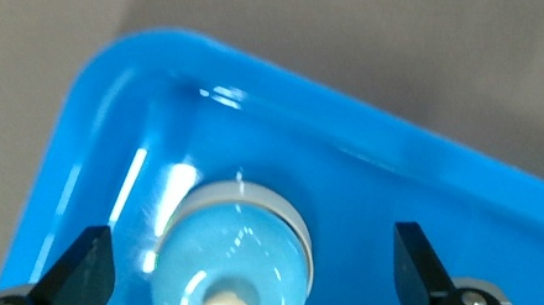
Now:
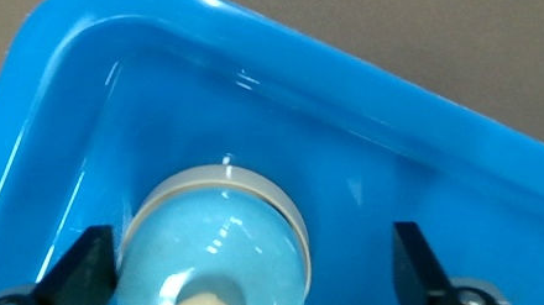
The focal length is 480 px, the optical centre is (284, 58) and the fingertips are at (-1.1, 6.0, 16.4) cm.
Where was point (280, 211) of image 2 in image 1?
[284, 220]
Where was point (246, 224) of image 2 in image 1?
[256, 233]
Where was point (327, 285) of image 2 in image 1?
[327, 279]
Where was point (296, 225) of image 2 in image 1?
[299, 231]
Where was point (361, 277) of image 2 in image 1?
[358, 271]
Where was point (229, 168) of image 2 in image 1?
[242, 185]
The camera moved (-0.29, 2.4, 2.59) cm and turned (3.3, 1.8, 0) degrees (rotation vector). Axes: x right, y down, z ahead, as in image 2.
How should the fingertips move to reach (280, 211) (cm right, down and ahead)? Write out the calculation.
In image 1: (284, 220)
Lens distortion: small
Corrected for the turn = (284, 220) rotated by (-3.3, -1.8, 0) degrees = (269, 252)
Parallax in y = 252 - 211 = 41 px
Pixels from centre = 252 - 58 = 194 px
Depth = (focal length * move down - pixels from centre * move ahead) / parallax = (480 * 2.4 - 194 * 2.59) / 41 = (1152 - 502.46) / 41 = 649.54 / 41 = 15.8 cm
Right of the camera = (x - centre x) * depth / focal length = (280 - 284) * 15.8 / 480 = -0.1 cm
Down from the camera = (y - centre y) * depth / focal length = (211 - 58) * 15.8 / 480 = 5.0 cm
Offset = (right, down, depth) - fingertips = (-0.1, 5.0, 15.8) - (-1.1, 6.0, 16.4) = (1.0, -1.0, -0.6) cm
Between the fingers? yes
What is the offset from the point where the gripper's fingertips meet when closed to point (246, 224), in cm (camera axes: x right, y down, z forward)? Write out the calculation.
In image 1: (256, 233)
Lens distortion: small
Corrected for the turn = (256, 233) rotated by (-3.3, -1.8, 0) degrees = (240, 265)
Parallax in y = 265 - 224 = 41 px
Pixels from centre = 265 - 58 = 207 px
Depth = (focal length * move down - pixels from centre * move ahead) / parallax = (480 * 2.4 - 207 * 2.59) / 41 = (1152 - 536.13) / 41 = 615.87 / 41 = 15.0 cm
Right of the camera = (x - centre x) * depth / focal length = (246 - 284) * 15.0 / 480 = -1.2 cm
Down from the camera = (y - centre y) * depth / focal length = (224 - 58) * 15.0 / 480 = 5.2 cm
Offset = (right, down, depth) - fingertips = (-1.2, 5.2, 15.0) - (-1.1, 6.0, 16.4) = (-0.1, -0.8, -1.4) cm
Between the fingers? yes
